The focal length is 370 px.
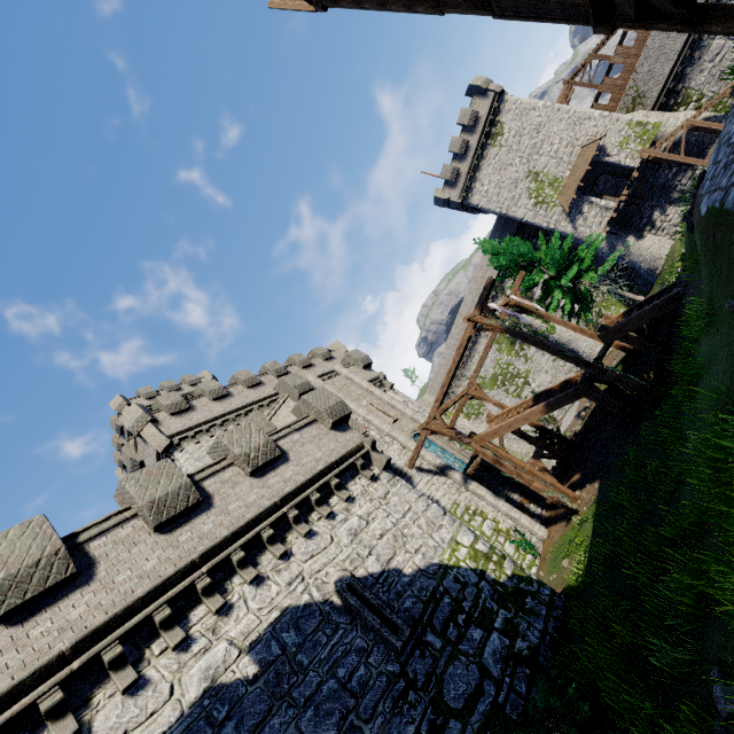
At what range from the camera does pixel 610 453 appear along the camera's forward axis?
1619cm

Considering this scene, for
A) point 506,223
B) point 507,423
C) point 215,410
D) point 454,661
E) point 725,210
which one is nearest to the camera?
point 725,210

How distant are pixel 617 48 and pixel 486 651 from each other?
44453 millimetres

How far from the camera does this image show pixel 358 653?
8.85 m

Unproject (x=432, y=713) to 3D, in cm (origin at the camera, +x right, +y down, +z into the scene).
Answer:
(148, 776, 821)

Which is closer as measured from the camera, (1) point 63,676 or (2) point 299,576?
(1) point 63,676

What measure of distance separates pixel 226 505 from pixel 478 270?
39.6 meters

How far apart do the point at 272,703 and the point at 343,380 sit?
2074cm

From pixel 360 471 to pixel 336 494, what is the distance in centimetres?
151

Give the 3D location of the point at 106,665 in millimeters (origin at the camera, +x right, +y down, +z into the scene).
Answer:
(-5213, 5969, 7332)

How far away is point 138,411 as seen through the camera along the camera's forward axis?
2288cm

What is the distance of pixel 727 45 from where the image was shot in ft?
90.0

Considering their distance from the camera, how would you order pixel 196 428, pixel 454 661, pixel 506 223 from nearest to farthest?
pixel 454 661
pixel 196 428
pixel 506 223

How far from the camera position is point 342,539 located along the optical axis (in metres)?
11.4

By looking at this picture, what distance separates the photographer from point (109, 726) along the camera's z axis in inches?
267

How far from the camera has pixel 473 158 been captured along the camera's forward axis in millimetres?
37656

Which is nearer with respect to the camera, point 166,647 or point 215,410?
point 166,647

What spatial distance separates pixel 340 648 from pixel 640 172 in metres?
40.2

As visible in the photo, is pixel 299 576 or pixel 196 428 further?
pixel 196 428

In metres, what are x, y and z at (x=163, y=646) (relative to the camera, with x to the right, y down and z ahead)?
(-4.44, 6.09, 8.00)

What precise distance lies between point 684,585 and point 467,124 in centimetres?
4183

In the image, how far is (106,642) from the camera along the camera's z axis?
7.46m

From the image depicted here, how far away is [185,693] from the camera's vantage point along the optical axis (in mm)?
7445
